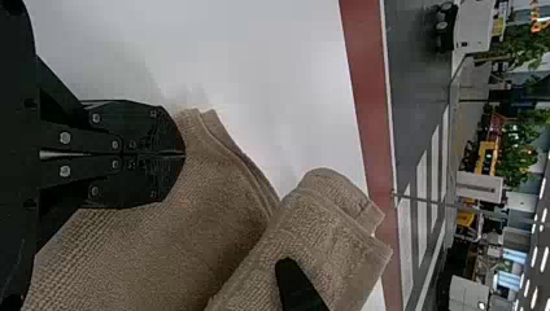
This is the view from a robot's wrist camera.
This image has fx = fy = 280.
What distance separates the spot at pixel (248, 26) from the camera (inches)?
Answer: approx. 10.2 in
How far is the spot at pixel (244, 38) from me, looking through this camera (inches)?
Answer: approx. 10.2 in
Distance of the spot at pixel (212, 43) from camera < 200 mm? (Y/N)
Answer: N
